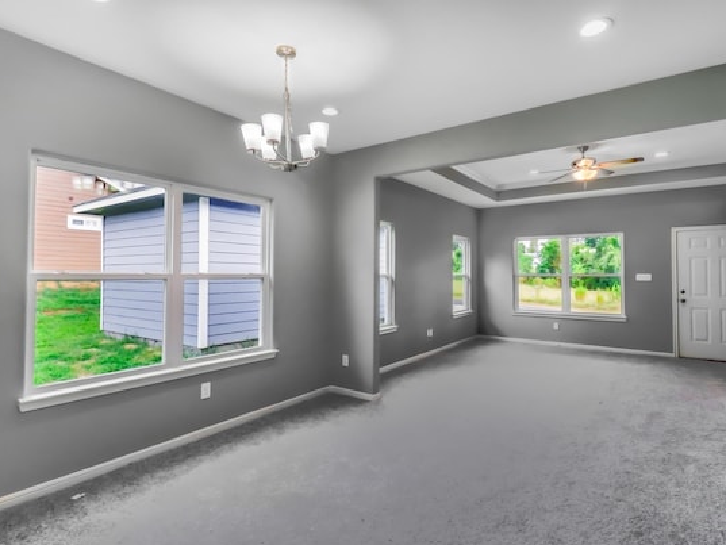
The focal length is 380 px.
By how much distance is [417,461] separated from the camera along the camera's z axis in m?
2.67

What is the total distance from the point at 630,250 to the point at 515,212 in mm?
2023

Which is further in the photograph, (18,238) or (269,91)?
(269,91)

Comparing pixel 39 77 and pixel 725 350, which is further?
pixel 725 350

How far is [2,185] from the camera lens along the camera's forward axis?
2.29 metres

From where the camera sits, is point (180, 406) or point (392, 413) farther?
point (392, 413)

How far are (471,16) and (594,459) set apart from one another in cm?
297

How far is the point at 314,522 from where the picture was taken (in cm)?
204

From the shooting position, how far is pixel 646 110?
2647mm

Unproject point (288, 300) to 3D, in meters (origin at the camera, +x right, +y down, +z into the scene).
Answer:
(-0.74, 0.29, 3.93)

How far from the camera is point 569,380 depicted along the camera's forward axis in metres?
4.55

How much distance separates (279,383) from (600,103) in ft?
12.0

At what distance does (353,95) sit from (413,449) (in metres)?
2.75

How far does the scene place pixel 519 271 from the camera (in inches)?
287

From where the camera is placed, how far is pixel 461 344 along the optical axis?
22.8 feet

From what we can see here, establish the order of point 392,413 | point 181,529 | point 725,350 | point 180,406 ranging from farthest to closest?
point 725,350 → point 392,413 → point 180,406 → point 181,529

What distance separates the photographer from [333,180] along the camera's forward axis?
4.40 metres

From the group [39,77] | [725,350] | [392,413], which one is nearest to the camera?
[39,77]

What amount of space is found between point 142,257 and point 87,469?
57.4 inches

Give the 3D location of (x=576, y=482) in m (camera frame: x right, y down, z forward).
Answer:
(1.36, 1.33, 2.34)

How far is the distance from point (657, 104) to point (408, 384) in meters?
3.55

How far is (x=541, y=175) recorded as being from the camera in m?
5.73

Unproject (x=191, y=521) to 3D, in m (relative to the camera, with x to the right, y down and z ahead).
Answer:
(-0.91, 1.33, 2.08)
